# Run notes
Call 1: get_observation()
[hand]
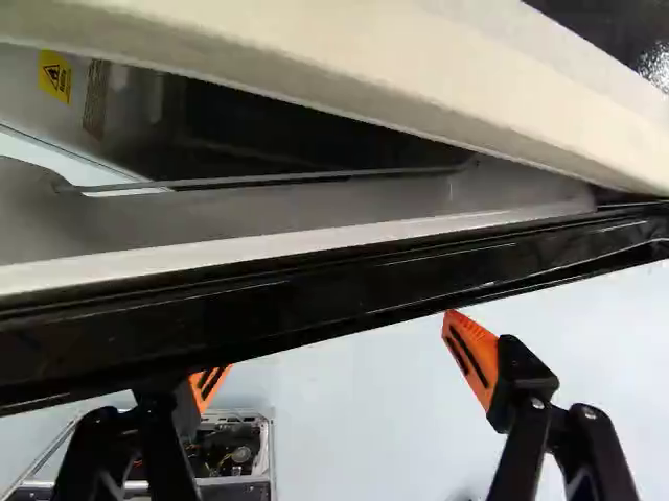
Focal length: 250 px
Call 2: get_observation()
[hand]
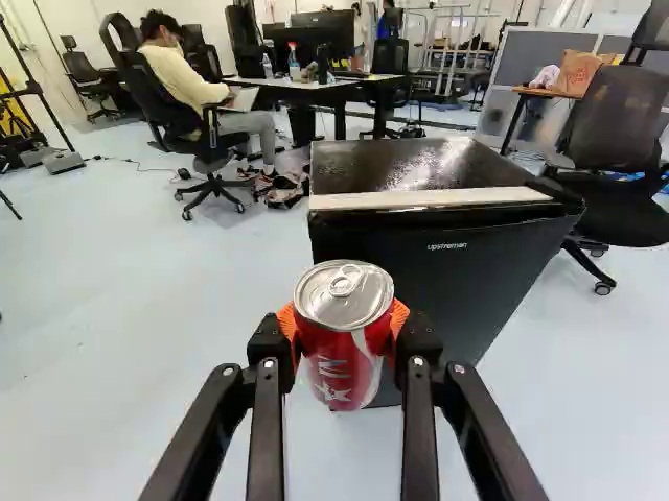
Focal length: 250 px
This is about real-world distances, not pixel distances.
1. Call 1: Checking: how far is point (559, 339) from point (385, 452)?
~106.5 cm
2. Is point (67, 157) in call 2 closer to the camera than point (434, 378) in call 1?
No
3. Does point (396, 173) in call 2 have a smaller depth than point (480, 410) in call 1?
Yes
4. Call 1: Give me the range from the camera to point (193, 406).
~11.9 cm
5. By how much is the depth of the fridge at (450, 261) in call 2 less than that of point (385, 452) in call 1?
60.3 cm
